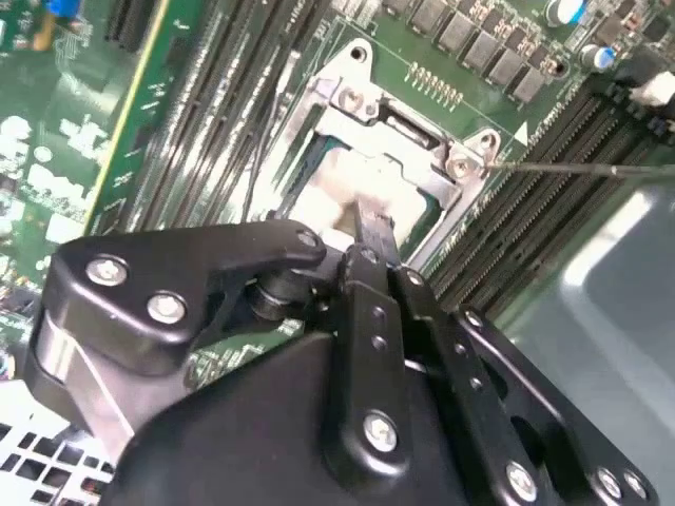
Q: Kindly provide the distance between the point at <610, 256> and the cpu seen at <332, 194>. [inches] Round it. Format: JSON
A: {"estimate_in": 4}
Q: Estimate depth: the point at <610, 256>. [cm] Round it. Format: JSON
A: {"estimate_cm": 17}
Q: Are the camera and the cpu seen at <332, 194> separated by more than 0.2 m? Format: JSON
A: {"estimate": false}
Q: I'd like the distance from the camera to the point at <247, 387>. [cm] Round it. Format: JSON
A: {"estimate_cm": 7}
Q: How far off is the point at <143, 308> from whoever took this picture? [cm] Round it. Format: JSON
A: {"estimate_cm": 7}
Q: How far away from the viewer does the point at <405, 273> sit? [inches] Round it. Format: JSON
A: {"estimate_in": 5}
